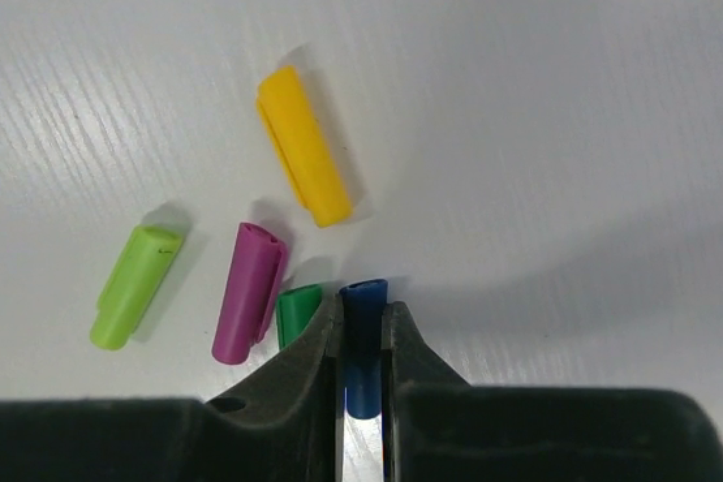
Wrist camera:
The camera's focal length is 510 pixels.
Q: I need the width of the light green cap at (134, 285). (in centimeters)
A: 1.4 cm
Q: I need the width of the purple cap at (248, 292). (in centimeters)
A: 1.4 cm
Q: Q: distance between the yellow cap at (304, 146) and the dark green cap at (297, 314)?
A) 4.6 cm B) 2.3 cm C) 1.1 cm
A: A)
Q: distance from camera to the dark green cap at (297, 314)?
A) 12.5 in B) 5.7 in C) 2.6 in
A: B)
